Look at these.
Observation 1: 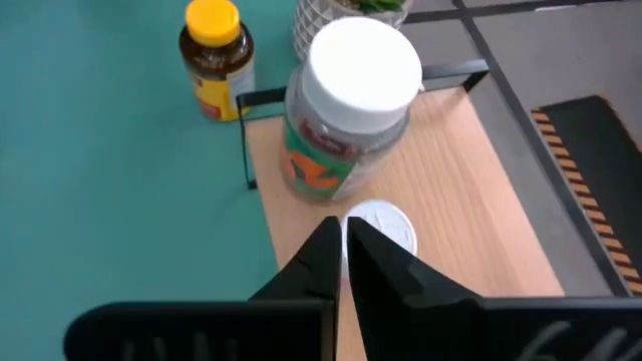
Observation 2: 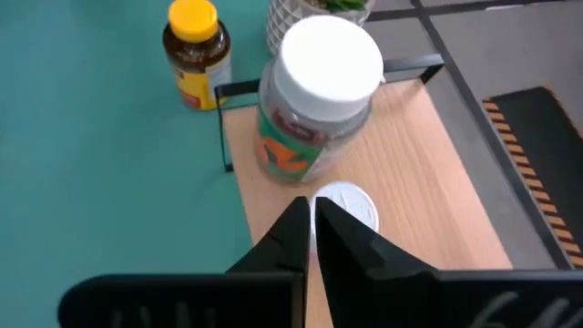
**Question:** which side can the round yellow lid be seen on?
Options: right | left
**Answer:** left

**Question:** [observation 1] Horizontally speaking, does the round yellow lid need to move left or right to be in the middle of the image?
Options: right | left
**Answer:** right

